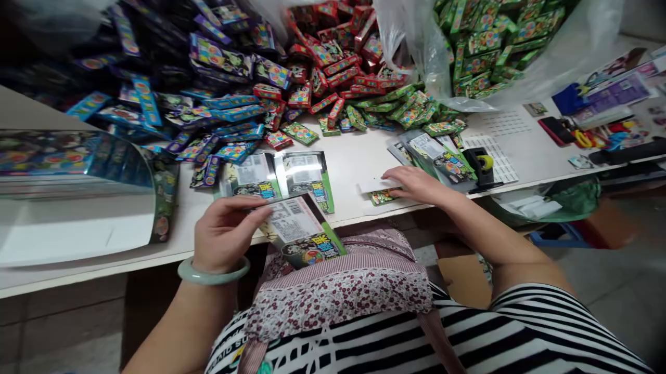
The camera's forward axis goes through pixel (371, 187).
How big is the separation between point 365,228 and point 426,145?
32.6cm

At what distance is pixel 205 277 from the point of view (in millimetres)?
190

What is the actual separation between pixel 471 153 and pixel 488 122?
11.50 inches

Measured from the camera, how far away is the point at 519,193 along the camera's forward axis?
633mm

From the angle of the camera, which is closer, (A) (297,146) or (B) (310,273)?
(B) (310,273)

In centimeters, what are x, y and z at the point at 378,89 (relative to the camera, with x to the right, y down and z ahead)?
(1.6, -29.5, 37.8)

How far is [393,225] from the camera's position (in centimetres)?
53.0

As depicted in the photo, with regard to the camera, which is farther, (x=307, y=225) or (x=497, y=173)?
(x=497, y=173)

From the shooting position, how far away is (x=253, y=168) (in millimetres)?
352

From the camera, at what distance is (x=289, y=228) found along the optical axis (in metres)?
0.24

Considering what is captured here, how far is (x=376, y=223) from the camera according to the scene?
476mm

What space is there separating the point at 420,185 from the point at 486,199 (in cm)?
35.8

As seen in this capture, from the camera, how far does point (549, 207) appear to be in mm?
627

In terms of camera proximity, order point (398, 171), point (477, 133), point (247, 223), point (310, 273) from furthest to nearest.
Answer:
point (477, 133), point (398, 171), point (310, 273), point (247, 223)

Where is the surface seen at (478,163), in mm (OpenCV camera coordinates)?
(273, -83, 428)

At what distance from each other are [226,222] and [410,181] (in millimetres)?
275

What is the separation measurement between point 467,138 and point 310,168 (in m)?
0.49

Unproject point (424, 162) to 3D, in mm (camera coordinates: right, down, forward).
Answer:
(134, -89, 422)

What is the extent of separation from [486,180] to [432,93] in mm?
309

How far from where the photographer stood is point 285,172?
36.5cm

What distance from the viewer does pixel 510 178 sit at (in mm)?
502

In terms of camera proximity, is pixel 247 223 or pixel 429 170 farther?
pixel 429 170

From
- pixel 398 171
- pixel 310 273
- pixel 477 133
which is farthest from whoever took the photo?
pixel 477 133
